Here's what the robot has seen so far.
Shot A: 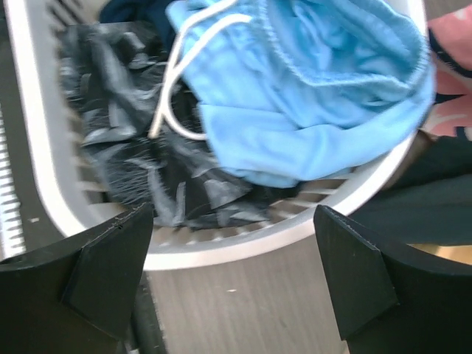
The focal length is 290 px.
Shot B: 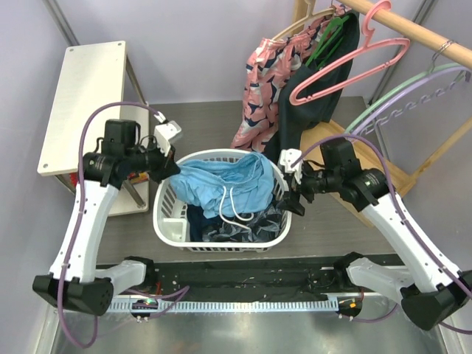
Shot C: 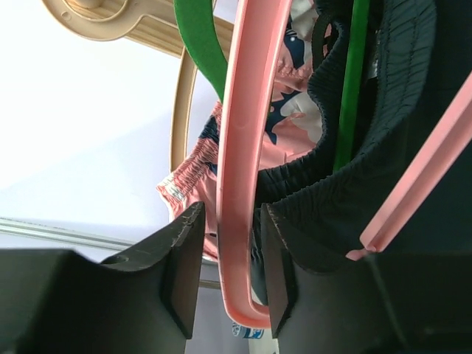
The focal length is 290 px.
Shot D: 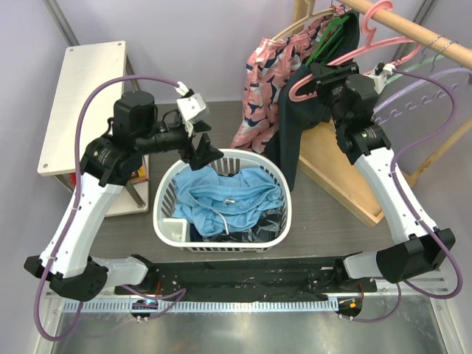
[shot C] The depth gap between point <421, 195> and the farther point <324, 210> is 2.9 cm.
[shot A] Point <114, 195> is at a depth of 26.5 cm.
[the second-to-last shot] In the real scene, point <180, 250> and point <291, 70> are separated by 22.2 cm, point to point.
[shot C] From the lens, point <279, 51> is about 10.4 cm away.
